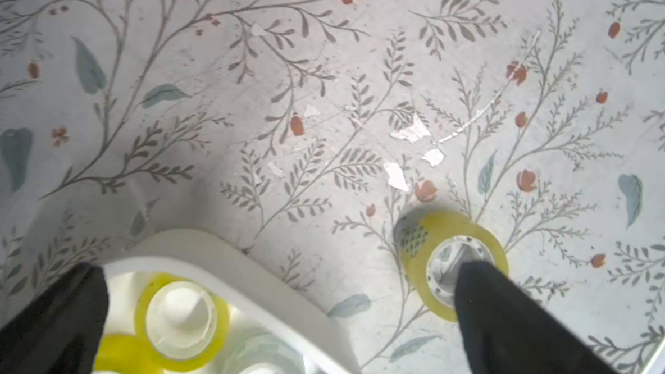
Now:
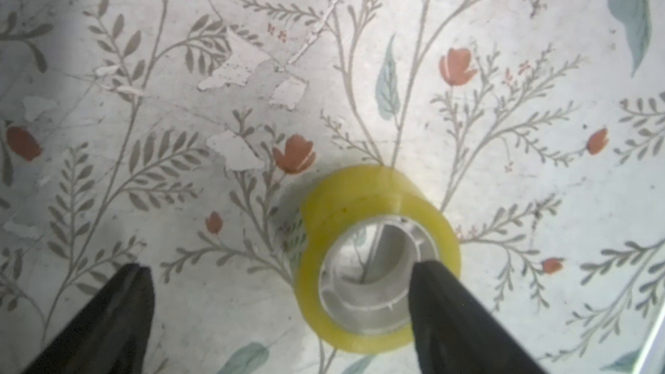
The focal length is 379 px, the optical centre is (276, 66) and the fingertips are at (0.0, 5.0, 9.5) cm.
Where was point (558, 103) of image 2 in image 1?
[579, 226]
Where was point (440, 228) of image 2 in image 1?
[499, 260]
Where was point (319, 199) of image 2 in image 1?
[433, 220]
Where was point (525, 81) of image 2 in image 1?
[562, 205]
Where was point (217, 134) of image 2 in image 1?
[390, 162]
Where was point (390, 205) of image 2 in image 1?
[477, 234]
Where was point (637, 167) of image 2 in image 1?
[620, 289]
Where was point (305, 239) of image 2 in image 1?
[425, 235]
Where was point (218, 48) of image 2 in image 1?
[407, 119]
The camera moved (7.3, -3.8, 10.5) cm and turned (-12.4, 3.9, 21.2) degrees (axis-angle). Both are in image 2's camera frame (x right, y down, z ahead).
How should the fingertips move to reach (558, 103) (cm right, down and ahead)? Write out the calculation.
Same point in image 1: (579, 226)
Lens distortion: small, but non-square pixels can throw off triangulation
Estimated depth ≈ 12.3 cm
Right of the camera = (x − centre x) × depth / focal length = (558 − 276) × 12.3 / 379 = 9.2 cm
Down from the camera = (y − centre y) × depth / focal length = (103 − 66) × 12.3 / 379 = 1.2 cm
From the fingertips = (right, down, depth) − fingertips = (9.2, 1.2, 12.3) − (0.0, 5.0, 9.5) = (9.2, -3.8, 2.8) cm
Between the fingers? no
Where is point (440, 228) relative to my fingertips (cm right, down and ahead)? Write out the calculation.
Same point in image 1: (499, 260)
Lens distortion: small
Corrected for the turn = (499, 260) rotated by (12.4, -3.9, -21.2) degrees = (489, 84)
Parallax in y = 84 − 228 = -144 px
Pixels from centre = 84 − 66 = 18 px
Depth = (focal length × move down − pixels from centre × move ahead) / parallax = (379 × (-3.8) − 18 × 10.5) / (-144) = (-1440.2 − 189) / (-144) = -1629.2 / (-144) = 11.3 cm
Right of the camera ≈ 4.9 cm
Down from the camera ≈ 4.5 cm
From the fingertips = (right, down, depth) − fingertips = (4.9, 4.5, 11.3) − (0.0, 5.0, 9.5) = (4.9, -0.5, 1.8) cm
Between the fingers? no
